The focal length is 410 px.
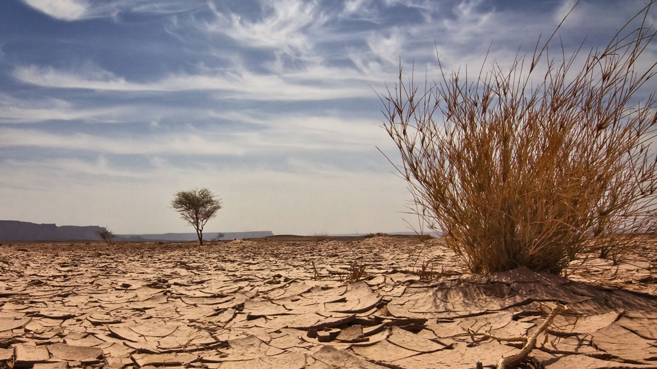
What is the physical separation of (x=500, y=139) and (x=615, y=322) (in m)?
1.45

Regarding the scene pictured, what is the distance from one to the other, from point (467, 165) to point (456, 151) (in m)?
0.15

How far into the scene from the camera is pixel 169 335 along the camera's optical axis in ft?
9.63

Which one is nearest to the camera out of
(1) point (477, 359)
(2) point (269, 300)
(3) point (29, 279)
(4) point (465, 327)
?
(1) point (477, 359)

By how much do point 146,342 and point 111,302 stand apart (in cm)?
157

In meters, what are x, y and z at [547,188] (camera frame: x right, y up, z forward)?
(1.60, -0.03, 3.01)

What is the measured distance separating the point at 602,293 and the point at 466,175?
1.23 metres

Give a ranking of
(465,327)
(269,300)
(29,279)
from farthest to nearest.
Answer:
(29,279)
(269,300)
(465,327)

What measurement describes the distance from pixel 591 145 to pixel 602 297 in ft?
3.53

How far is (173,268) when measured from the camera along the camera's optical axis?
6.34 metres

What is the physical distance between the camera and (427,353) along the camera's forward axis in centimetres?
222

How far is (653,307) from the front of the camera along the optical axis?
102 inches

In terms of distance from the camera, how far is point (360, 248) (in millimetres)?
9711

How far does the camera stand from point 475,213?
336 centimetres

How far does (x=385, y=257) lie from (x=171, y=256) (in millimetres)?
4859

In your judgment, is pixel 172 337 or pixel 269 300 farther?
pixel 269 300

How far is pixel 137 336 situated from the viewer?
296cm

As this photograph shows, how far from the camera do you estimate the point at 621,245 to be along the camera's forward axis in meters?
3.23

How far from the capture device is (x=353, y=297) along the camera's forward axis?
3.28 meters

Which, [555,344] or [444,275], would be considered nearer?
[555,344]

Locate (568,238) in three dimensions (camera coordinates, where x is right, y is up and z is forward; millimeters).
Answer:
(1815, -406, 3121)

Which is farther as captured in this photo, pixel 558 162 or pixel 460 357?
pixel 558 162

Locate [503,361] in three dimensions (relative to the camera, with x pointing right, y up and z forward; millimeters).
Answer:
(773, -782, 1825)
